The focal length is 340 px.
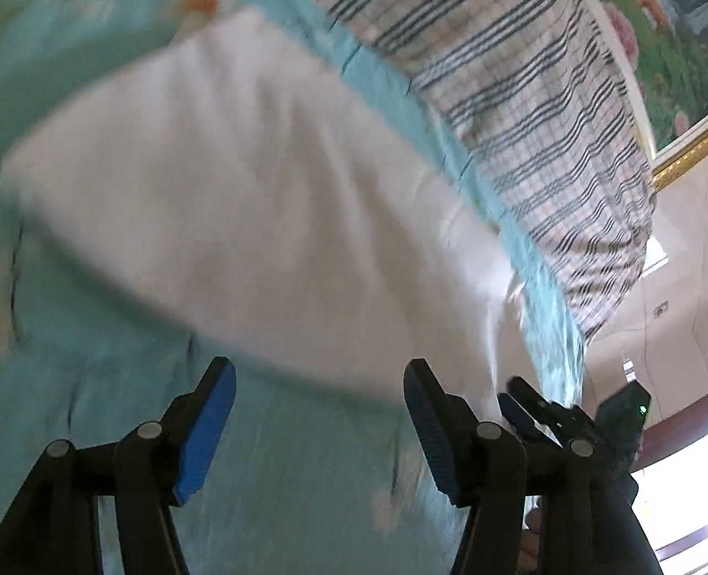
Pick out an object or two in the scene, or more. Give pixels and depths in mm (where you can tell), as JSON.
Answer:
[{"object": "plaid blanket", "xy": [519, 72], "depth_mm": 383}, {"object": "teal flowered bedsheet", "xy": [271, 511]}, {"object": "large cream-white garment", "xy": [243, 215]}]

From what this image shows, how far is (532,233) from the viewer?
647 millimetres

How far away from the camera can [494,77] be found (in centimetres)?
39.9

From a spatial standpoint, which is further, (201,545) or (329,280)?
(329,280)

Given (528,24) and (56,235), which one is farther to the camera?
(528,24)

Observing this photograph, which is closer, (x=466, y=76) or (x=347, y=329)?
(x=347, y=329)

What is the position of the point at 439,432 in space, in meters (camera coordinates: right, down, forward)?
(0.023, 0.038, 0.083)

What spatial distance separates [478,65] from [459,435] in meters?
0.493

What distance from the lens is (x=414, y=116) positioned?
16.86 inches

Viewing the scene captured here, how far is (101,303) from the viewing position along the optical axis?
4.45 inches

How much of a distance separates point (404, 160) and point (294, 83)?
12.2cm

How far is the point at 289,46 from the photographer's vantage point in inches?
9.47

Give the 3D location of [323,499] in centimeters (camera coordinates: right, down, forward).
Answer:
(-1.4, 11.6, 16.0)

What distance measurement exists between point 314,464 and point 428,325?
140 millimetres

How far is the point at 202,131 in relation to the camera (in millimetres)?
157

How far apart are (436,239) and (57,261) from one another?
28.1cm

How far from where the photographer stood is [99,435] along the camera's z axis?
0.313 feet

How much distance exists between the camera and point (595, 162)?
0.533m
